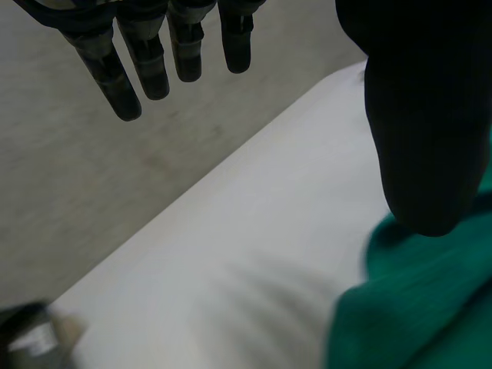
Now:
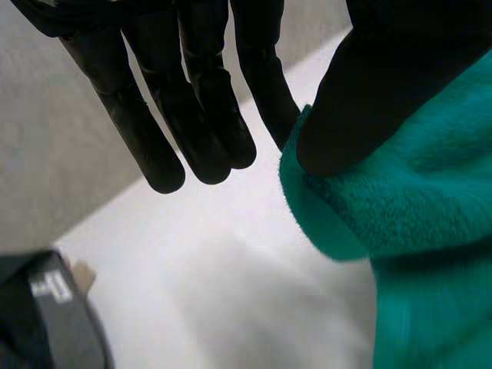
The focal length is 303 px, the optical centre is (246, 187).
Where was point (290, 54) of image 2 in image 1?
[262, 112]
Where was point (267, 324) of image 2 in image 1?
out of view
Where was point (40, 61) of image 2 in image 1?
[22, 142]
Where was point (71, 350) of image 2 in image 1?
out of view
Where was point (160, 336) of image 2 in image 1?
out of view
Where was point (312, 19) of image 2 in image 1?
[279, 80]
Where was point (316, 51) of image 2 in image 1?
[287, 107]
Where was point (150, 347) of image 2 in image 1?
out of view
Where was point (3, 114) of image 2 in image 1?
out of view
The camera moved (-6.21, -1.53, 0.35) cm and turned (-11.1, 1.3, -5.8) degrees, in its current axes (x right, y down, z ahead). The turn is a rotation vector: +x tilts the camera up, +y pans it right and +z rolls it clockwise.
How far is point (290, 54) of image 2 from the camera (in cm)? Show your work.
In image 1: (262, 112)
Lens distortion: small
Corrected for the turn = (262, 112) rotated by (11.1, -1.3, 5.8) degrees = (267, 48)
Shift in x = 267 - 290 = -23 px
Pixels from centre = 267 - 246 = 21 px
Depth = (focal length * move right - pixels from centre * move ahead) / shift = (303 * (-6.21) - 21 * 0.35) / (-23) = (-1881.63 - 7.35) / (-23) = -1888.98 / (-23) = 82.1 cm
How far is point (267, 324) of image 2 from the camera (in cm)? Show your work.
In image 1: out of view, so can't triangulate
Depth ~ 25.9 cm
